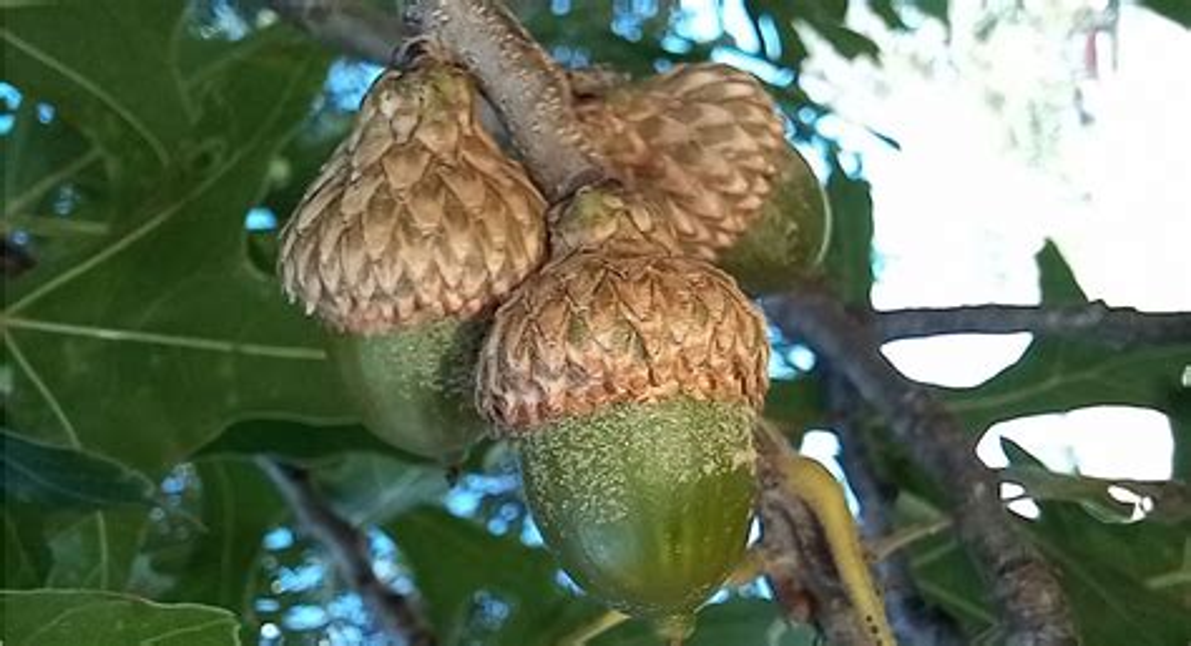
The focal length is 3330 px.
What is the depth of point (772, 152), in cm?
23.7
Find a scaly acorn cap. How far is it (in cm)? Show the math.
Position in the image: (619, 330)
Edge pixels: (481, 350), (755, 310)
Size in the image = √((755 - 481)² + (350 - 310)²) = 277 px
True size ≈ 1.7 cm
Distance = focal length · true size / size in the image = 3330 · 1.7 / 277 = 20.4 cm
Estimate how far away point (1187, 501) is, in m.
0.255
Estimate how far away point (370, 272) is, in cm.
21.5
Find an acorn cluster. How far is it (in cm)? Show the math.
Position in the image: (571, 307)
Edge pixels: (365, 101), (752, 503)
Size in the image = √((752 - 365)² + (503 - 101)²) = 558 px
True size ≈ 3.6 cm
Distance = focal length · true size / size in the image = 3330 · 3.6 / 558 = 21.5 cm
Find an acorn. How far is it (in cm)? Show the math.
Position in the image: (629, 408)
Edge pixels: (599, 187), (664, 634)
Size in the image = √((664 - 599)² + (634 - 187)²) = 452 px
True size ≈ 2.8 cm
Distance = focal length · true size / size in the image = 3330 · 2.8 / 452 = 20.6 cm
